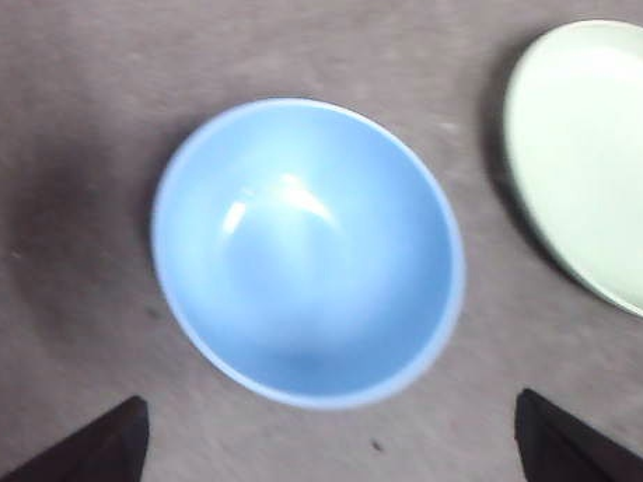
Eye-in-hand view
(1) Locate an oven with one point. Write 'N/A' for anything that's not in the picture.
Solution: N/A
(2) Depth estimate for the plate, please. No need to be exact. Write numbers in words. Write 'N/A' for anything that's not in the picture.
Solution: Forty-two centimetres.
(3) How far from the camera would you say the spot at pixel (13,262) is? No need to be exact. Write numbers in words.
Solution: Twenty-nine centimetres.
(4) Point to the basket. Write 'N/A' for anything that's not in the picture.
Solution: N/A
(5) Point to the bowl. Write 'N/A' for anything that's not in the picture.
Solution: (307,251)
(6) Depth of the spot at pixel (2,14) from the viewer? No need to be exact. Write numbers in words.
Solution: Thirty-two centimetres.
